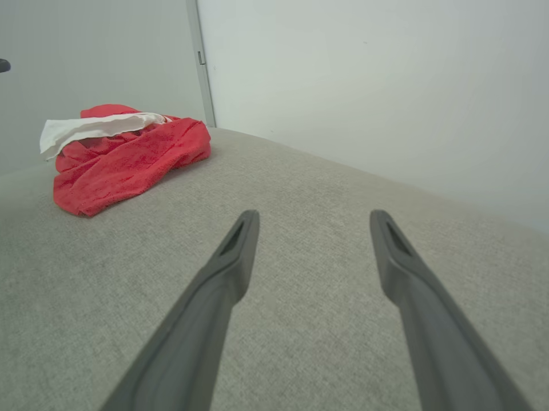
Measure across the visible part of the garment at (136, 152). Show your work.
Real size ~ 18.8 cm
Edges: (54, 192), (202, 122)
Size in pixels = sqrt((202 - 54)**2 + (192 - 122)**2) = 164 px
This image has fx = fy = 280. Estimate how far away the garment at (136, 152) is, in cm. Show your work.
Distance from the camera = focal length * real size / size in pixels = 280 * 18.8 / 164 = 32.1 cm
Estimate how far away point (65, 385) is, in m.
0.140
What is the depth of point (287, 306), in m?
0.181
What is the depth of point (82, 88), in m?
0.644
